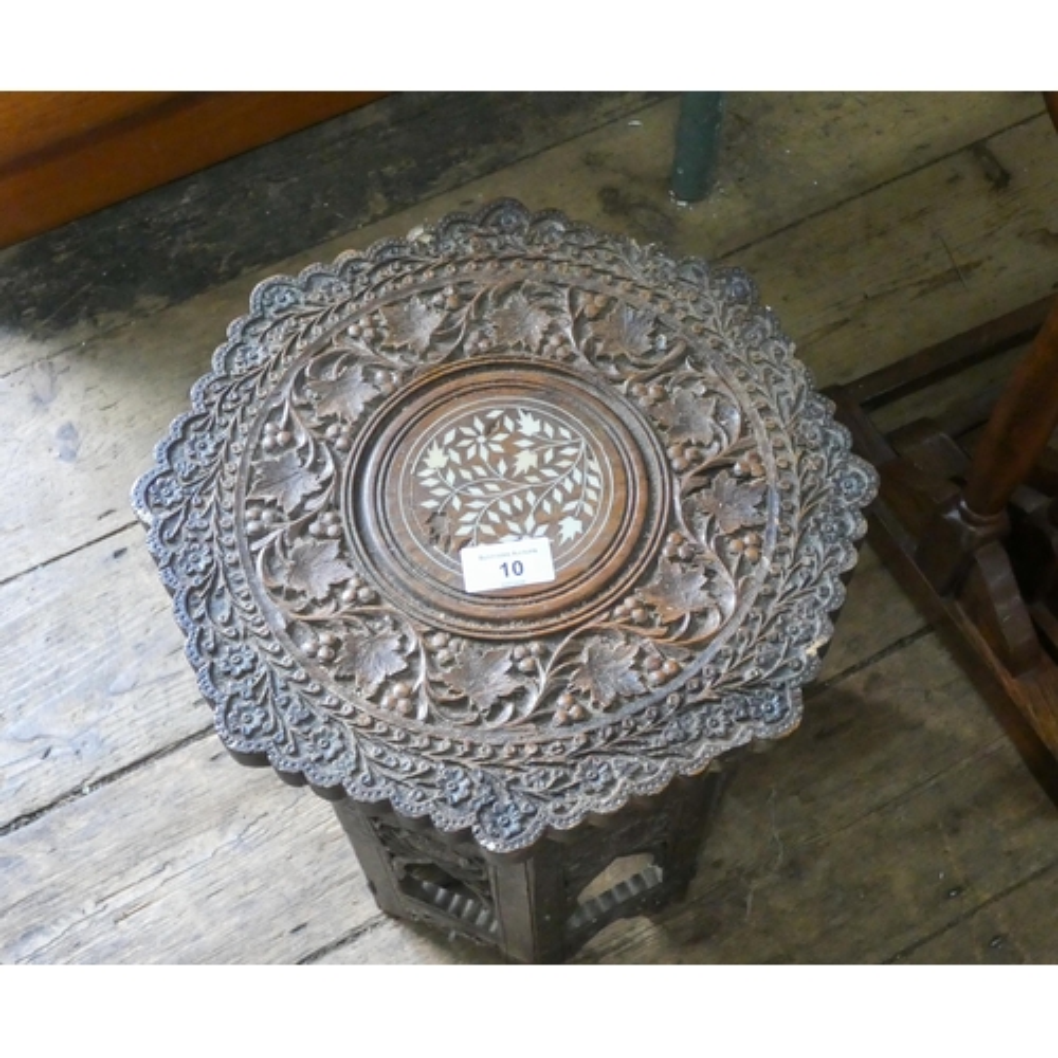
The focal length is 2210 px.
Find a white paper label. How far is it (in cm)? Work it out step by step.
Position in the image: (506, 566)
Edges: (464, 572), (551, 557)
Apparent size = √((551 − 464)² + (572 − 557)²) = 88 px
Actual size ≈ 4.6 cm
Depth = focal length × actual size / apparent size = 2210 × 4.6 / 88 = 115.5 cm
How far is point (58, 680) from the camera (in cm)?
148.5
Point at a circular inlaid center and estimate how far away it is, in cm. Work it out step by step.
Position in the image: (506, 491)
Edges: (345, 504), (667, 483)
Apparent size = √((667 − 345)² + (504 − 483)²) = 323 px
Actual size ≈ 17.3 cm
Depth = focal length × actual size / apparent size = 2210 × 17.3 / 323 = 118.4 cm
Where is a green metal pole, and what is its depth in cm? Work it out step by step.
Position in the image: (697, 144)
Edges: (688, 199), (705, 92)
Apparent size = √((705 − 688)² + (199 − 92)²) = 108 px
Actual size ≈ 7.8 cm
Depth = focal length × actual size / apparent size = 2210 × 7.8 / 108 = 159.6 cm
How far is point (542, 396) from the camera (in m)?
1.21
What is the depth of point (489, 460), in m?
1.19
